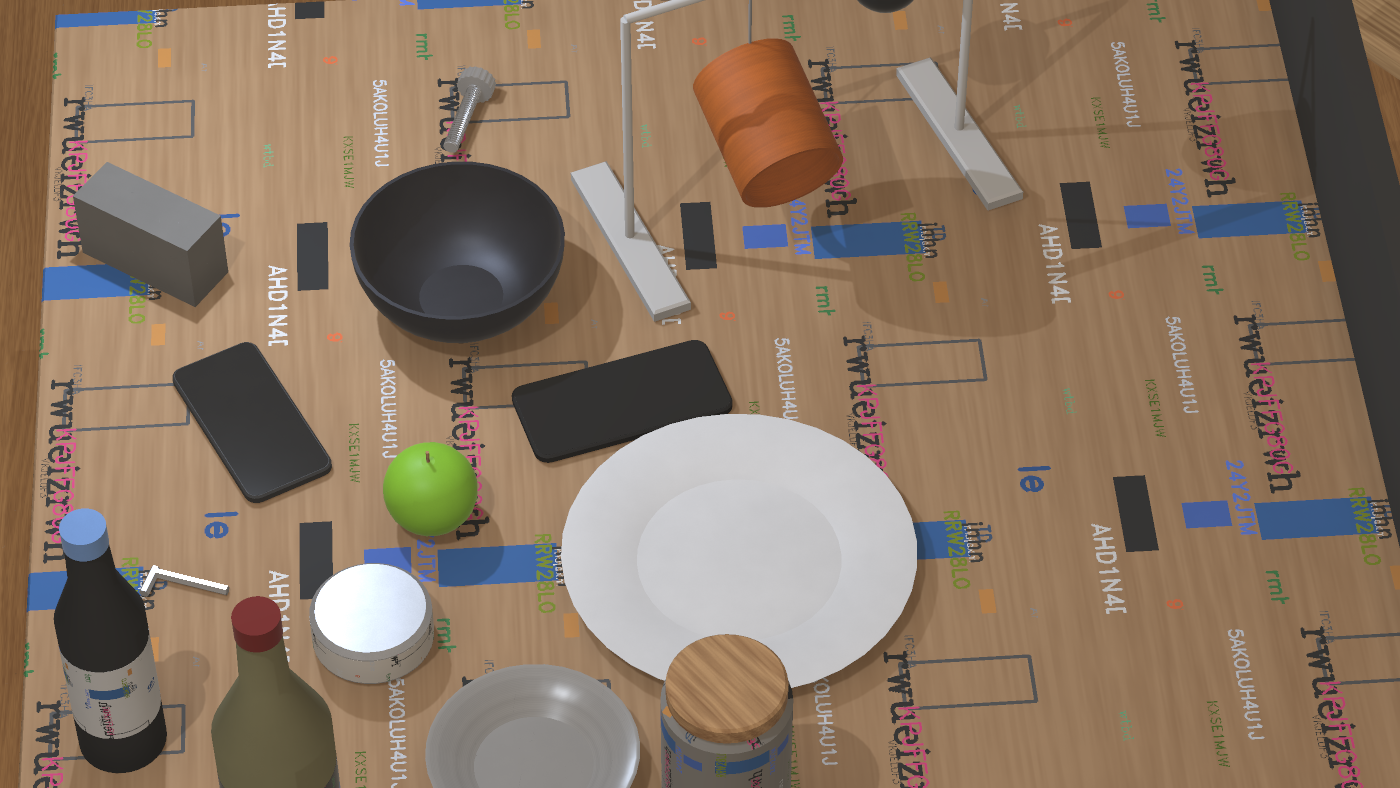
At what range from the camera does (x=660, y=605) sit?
276.8 cm

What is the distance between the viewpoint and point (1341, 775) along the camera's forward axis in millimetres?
2678

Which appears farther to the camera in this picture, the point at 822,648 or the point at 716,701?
the point at 822,648

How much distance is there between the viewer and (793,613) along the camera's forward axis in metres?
2.763

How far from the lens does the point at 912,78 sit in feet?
10.153

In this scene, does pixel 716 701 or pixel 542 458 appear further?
pixel 542 458

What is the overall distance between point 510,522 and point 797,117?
0.361 m

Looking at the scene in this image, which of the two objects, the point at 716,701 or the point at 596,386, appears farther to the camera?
the point at 596,386

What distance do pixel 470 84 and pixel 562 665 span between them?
0.556m

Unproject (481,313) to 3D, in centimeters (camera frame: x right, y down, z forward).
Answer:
(-16.3, -6.0, 294.6)

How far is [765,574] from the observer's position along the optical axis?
2785 millimetres

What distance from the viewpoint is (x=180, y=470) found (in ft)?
9.359

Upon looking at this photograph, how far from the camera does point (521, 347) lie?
9.610 feet

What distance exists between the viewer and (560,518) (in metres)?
2.824

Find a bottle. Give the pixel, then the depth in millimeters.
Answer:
(271,713), 2433 millimeters

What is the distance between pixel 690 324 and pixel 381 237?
0.790ft

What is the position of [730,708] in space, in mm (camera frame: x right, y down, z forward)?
(20, 202, 2536)

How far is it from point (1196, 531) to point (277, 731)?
73.0 centimetres

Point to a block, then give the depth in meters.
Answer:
(151,234), 2.919 meters
